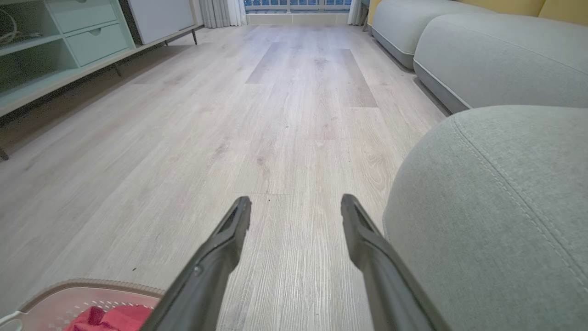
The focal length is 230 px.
**Question:** Camera-to-basket @ (x=92, y=287) range? Use cm.
**Answer:** ~34 centimeters.

**Question:** Camera-to-grey-green seat @ (x=496, y=207) range? Use cm.
**Answer:** ~21 centimeters.

**Question:** Camera-to-surface at (x=506, y=145) range? Use cm.
**Answer:** ~24 centimeters.

**Question:** Camera-to-surface at (x=254, y=118) range? Use cm.
**Answer:** ~108 centimeters.

**Question:** Camera-to-surface at (x=505, y=137) range? Use cm.
**Answer:** ~25 centimeters.

**Question:** Camera-to-surface at (x=130, y=106) range? Use cm.
**Answer:** ~121 centimeters.

**Question:** How far back from the lens is the surface at (x=371, y=188)? Use cm.
**Answer:** ~70 centimeters.

**Question:** Please report the distance between the lens and the surface at (x=512, y=91). Use cm.
**Answer:** ~66 centimeters.

